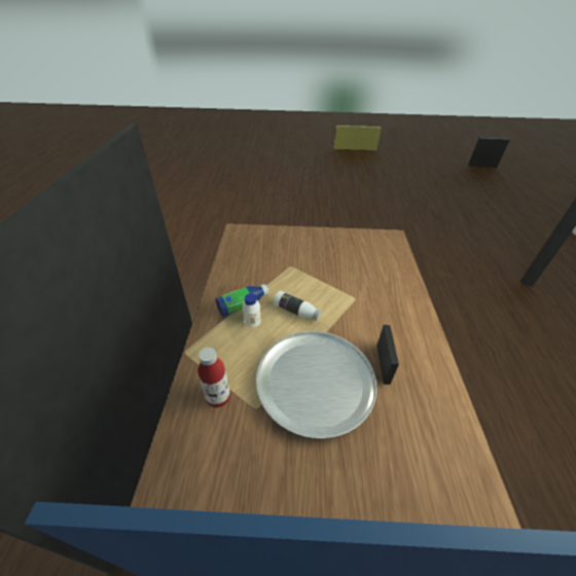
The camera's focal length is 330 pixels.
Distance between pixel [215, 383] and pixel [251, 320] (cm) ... 22.8
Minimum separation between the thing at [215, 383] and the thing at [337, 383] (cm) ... 5.7
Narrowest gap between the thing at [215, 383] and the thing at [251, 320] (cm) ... 17.2
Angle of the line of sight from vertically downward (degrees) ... 47
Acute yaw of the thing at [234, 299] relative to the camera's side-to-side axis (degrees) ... 31
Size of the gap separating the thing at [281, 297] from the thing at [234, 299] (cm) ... 3.1
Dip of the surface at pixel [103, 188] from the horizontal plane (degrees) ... 90
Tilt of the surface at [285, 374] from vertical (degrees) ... 90
